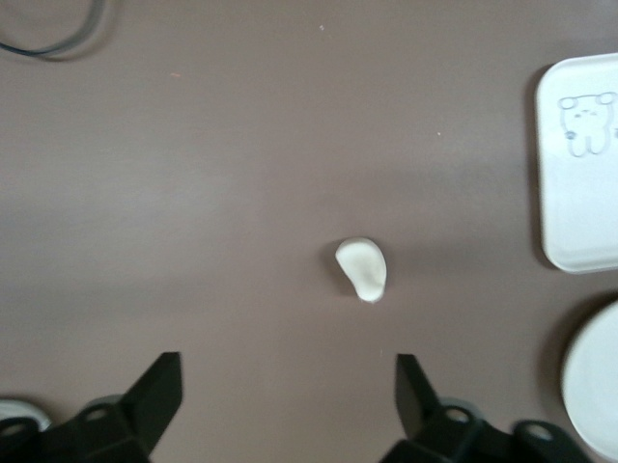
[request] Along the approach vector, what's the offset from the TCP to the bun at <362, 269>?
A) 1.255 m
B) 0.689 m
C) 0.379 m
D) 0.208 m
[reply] D)
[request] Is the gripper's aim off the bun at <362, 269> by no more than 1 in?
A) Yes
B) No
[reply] B)
